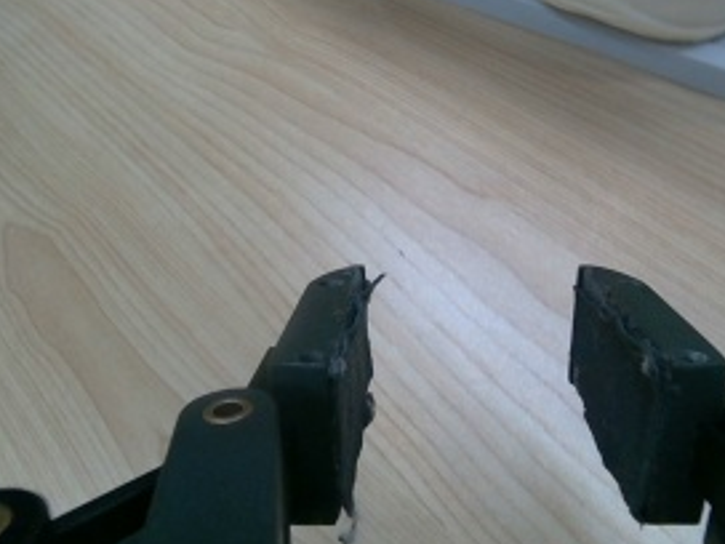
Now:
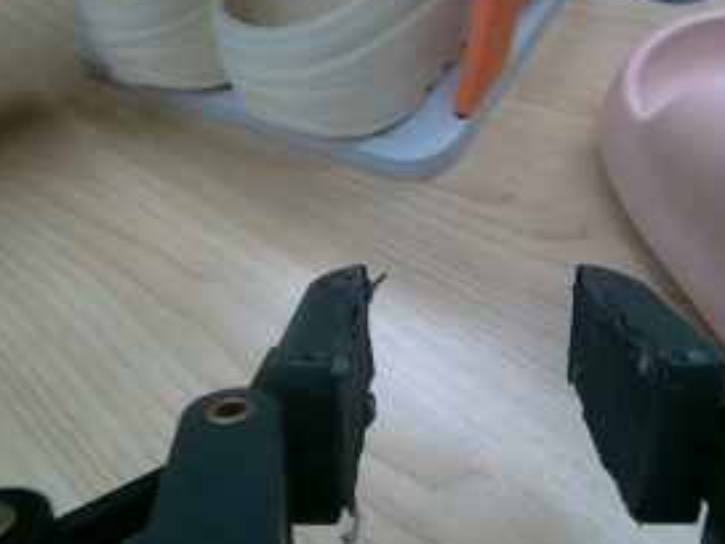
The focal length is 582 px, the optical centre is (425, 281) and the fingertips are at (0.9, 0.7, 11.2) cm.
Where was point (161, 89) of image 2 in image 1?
out of view
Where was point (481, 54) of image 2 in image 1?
out of view
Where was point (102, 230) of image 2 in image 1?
[350, 129]
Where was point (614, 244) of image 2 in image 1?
out of view
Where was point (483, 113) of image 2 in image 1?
out of view
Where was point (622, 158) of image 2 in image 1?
out of view
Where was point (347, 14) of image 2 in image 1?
out of view
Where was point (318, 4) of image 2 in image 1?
out of view
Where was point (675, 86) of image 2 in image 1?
out of view
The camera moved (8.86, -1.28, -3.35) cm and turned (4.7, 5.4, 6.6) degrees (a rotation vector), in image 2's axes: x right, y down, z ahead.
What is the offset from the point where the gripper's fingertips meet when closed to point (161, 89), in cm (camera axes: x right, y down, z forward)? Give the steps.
Same point in image 1: out of view, so can't triangulate
Depth ~ 29.3 cm
Right of the camera ~ -13.4 cm
Down from the camera ~ -9.8 cm
Offset = (right, down, depth) - fingertips = (-13.4, -9.8, 29.3) - (0.9, 0.7, 11.2) = (-14.3, -10.5, 18.1) cm
If I closed now, would that point be between the fingertips? no
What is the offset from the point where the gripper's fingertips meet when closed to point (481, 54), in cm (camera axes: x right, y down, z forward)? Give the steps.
Same point in image 1: out of view, so can't triangulate
Depth ~ 22.8 cm
Right of the camera = (x - centre x) * depth / focal length = (481 - 425) * 22.8 / 582 = 2.2 cm
Down from the camera = (y - centre y) * depth / focal length = (54 - 281) * 22.8 / 582 = -8.9 cm
Offset = (right, down, depth) - fingertips = (2.2, -8.9, 22.8) - (0.9, 0.7, 11.2) = (1.3, -9.6, 11.6) cm
If I closed now, would that point be between the fingertips? no
